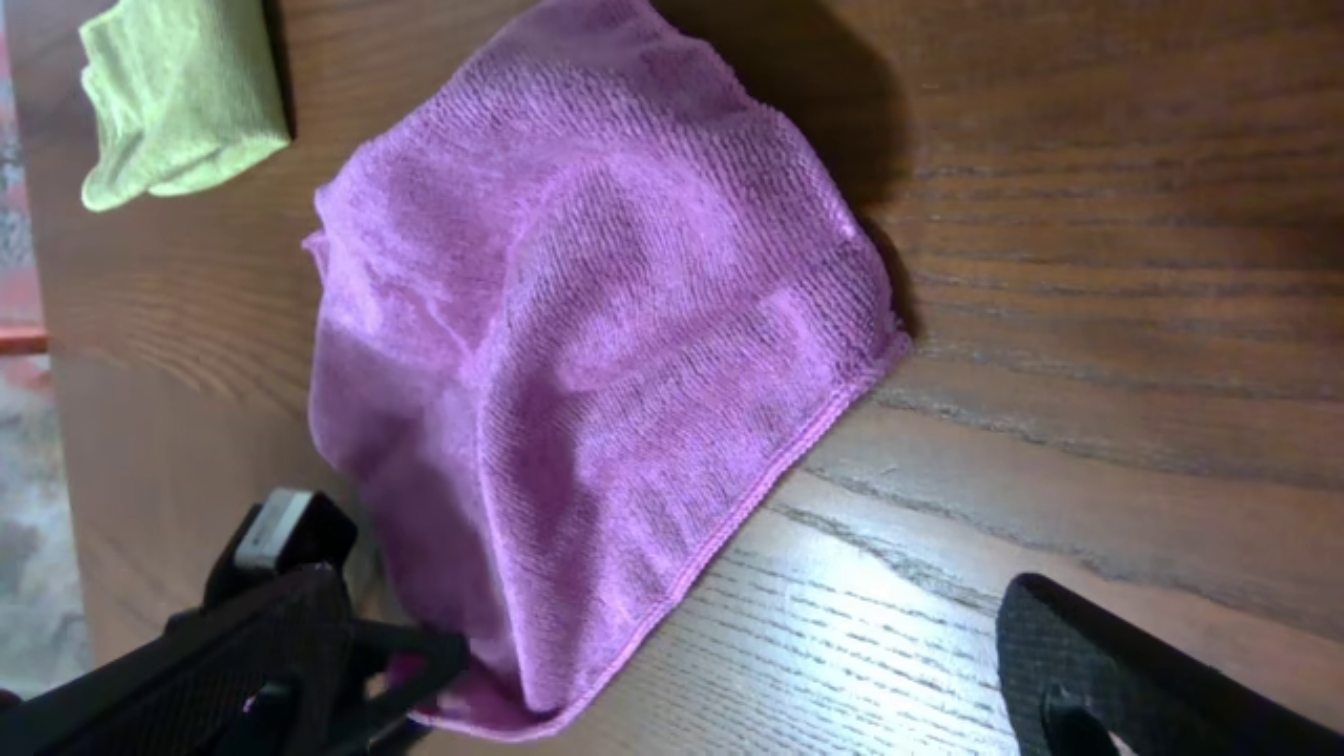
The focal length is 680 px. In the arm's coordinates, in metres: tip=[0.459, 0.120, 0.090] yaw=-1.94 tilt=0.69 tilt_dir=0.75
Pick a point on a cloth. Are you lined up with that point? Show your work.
Cloth: at (610, 328)
Where the gripper would land, going straight down: (899, 468)
Gap right in the picture: about -0.077 m
Gap up in the picture: about 0.032 m
Picture right, in the arm's axes = (cos(yaw), sin(yaw)) = (cos(-1.94), sin(-1.94)) = (-0.361, -0.933)
Picture up, in the arm's axes = (-sin(yaw), cos(yaw)) = (0.933, -0.361)
Move = gap right * picture right + gap up * picture up = -0.077 * (-0.361, -0.933) + 0.032 * (0.933, -0.361) = (0.058, 0.060) m
Goal = tip + move = (0.459, 0.120) + (0.058, 0.060) = (0.517, 0.180) m
Distance to move = sqrt(0.058^2 + 0.060^2) = 0.083 m
Lined up (within 0.02 m)? 0.083 >= 0.02, so no
